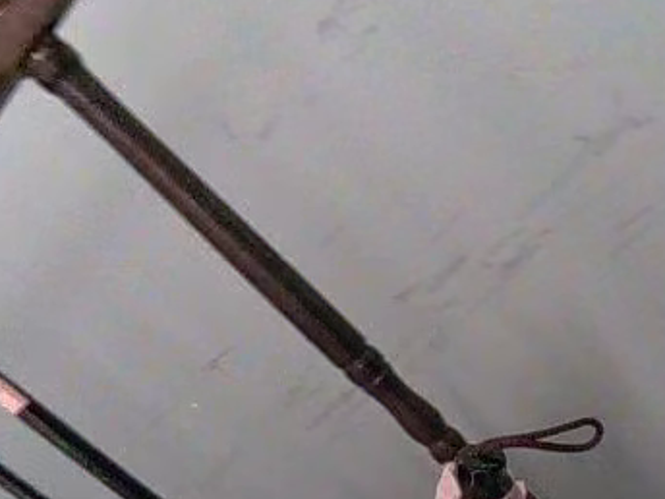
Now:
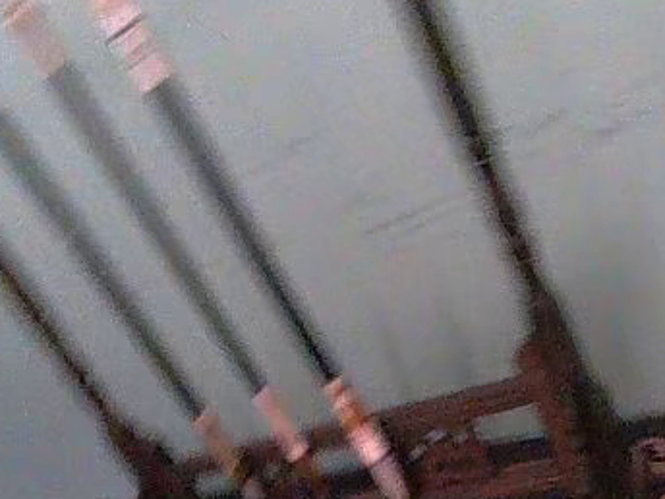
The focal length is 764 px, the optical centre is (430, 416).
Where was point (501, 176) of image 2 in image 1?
[401, 386]
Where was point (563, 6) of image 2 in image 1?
[424, 160]
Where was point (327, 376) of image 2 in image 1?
out of view
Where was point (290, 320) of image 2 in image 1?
out of view
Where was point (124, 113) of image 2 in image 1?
[46, 382]
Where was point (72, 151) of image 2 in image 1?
[12, 430]
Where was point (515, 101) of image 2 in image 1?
[412, 261]
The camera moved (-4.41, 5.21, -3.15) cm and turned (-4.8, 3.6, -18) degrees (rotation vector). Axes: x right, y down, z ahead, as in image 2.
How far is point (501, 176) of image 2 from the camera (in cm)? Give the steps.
Same point in image 1: (401, 386)
Lens distortion: small
Corrected for the turn = (401, 386) rotated by (4.8, -3.6, 18) degrees = (374, 307)
Disparity in y = 307 - 176 = 131 px
Pixels from centre = 307 - 416 = -109 px
Depth = (focal length * move down - pixels from centre * move ahead) / disparity = (764 * 5.21 - (-109) * (-3.15)) / 131 = (3980.44 - 343.35) / 131 = 3637.09 / 131 = 27.8 cm
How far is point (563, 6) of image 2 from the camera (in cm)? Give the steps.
Same point in image 1: (424, 160)
Lens distortion: small
Corrected for the turn = (424, 160) rotated by (4.8, -3.6, 18) degrees = (468, 91)
Disparity in x = 468 - 563 = -95 px
Pixels from centre = 468 - 430 = 38 px
Depth = (focal length * move right - pixels from centre * move ahead) / disparity = (764 * (-4.41) - 38 * (-3.15)) / (-95) = (-3369.24 - (-119.7)) / (-95) = -3249.54 / (-95) = 34.2 cm
